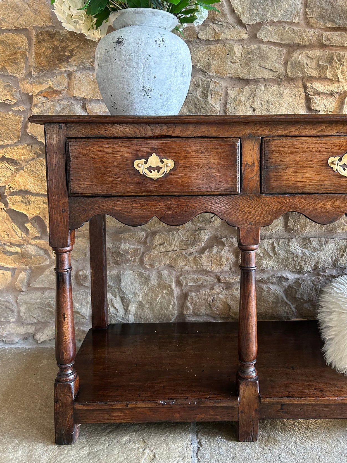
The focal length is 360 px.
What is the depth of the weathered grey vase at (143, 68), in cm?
104.9
